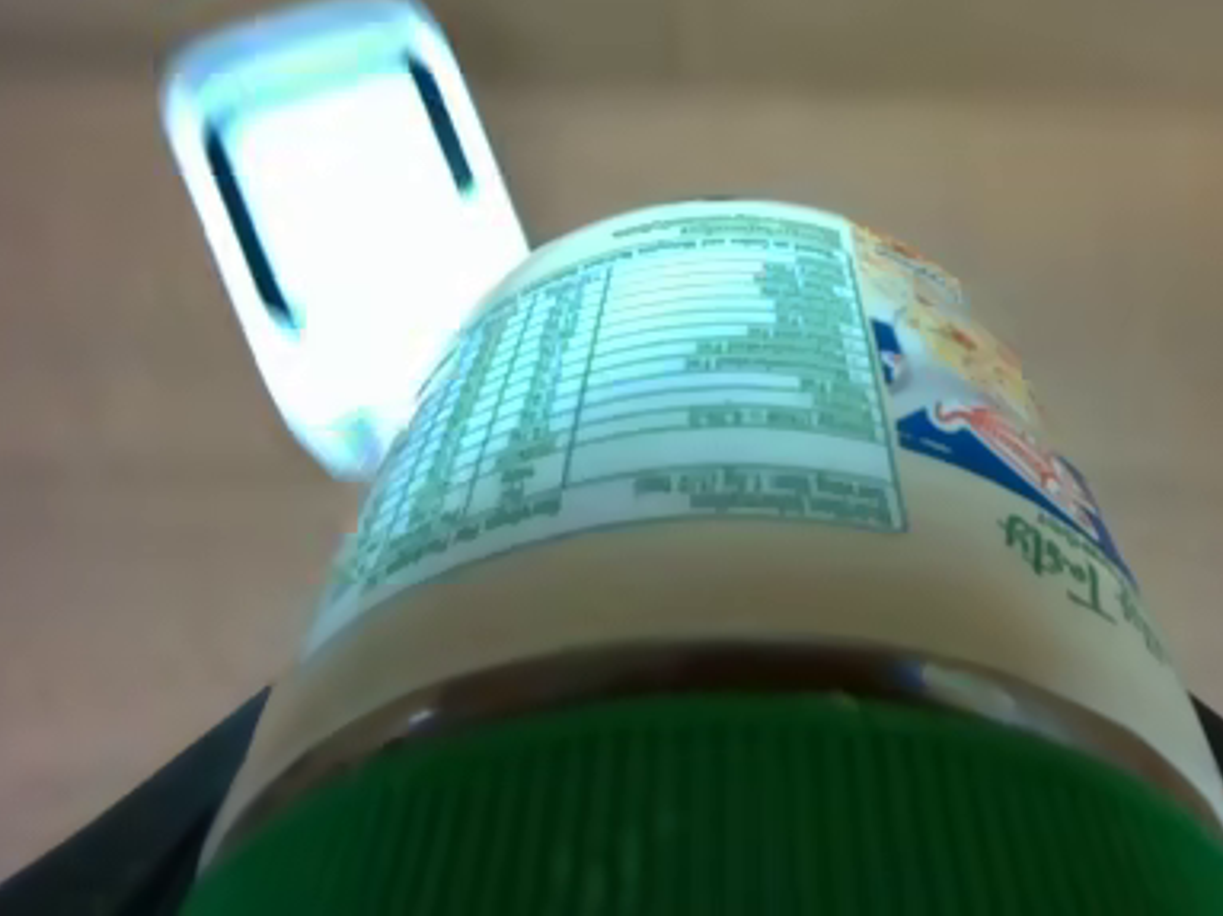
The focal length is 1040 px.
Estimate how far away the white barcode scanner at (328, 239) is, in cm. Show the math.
Physical size ≈ 8.6 cm
Edge pixels: (226, 279), (497, 174)
Size in pixels = √((497 - 226)² + (279 - 174)²) = 291 px
Depth = focal length · physical size / size in pixels = 1040 · 8.6 / 291 = 30.7 cm
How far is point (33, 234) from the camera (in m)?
0.389
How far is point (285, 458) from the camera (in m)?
0.361
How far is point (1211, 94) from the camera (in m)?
0.424
